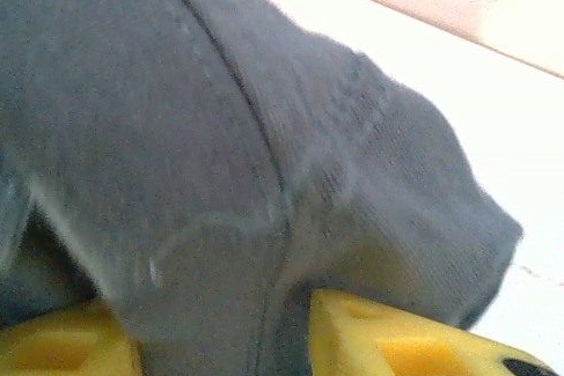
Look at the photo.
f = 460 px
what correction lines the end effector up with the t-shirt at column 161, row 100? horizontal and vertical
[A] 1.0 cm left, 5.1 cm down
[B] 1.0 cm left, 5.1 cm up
[B]

